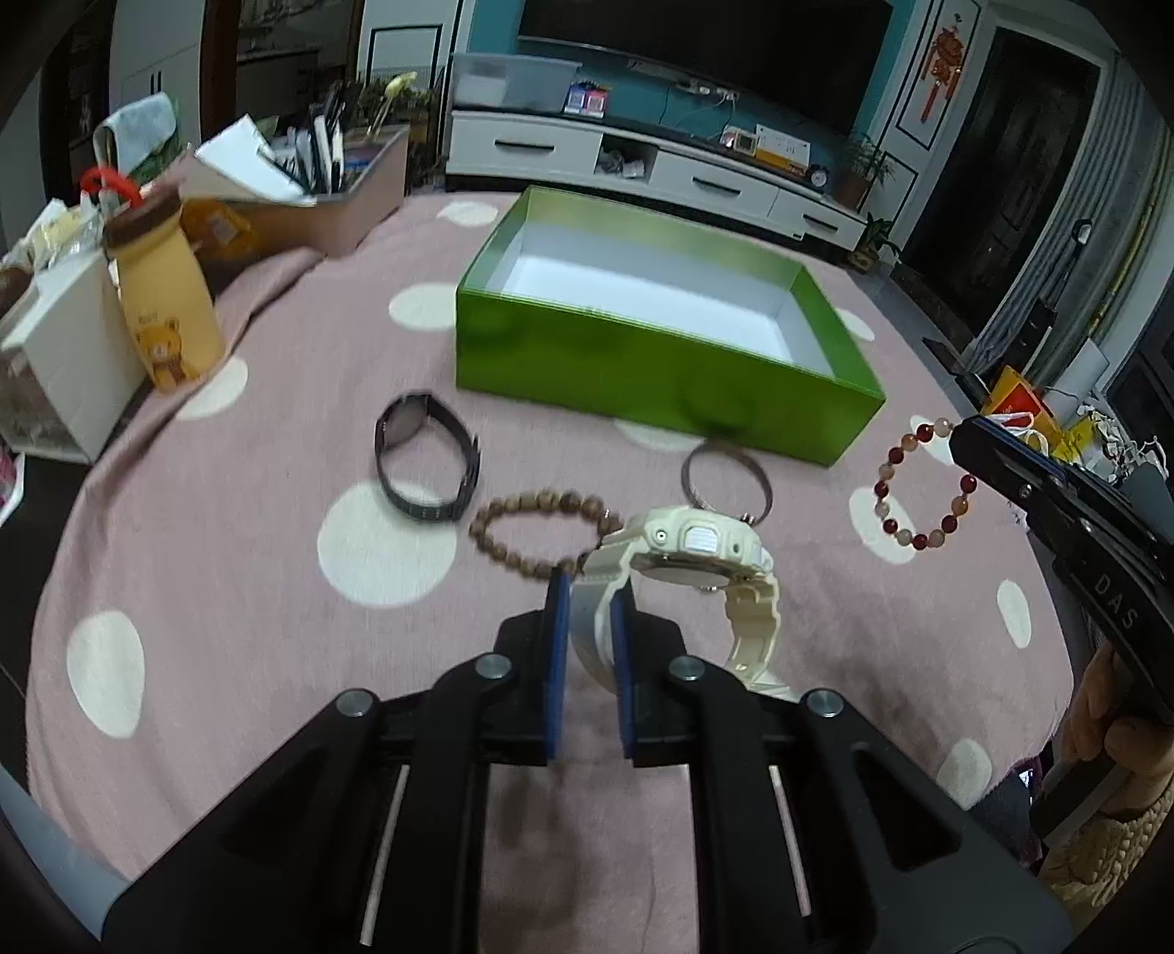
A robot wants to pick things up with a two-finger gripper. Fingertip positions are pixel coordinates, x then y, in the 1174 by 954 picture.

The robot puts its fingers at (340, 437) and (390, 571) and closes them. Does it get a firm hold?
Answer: No

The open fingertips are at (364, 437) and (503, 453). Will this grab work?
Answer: Yes

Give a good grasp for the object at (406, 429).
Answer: [[359, 476], [497, 458]]

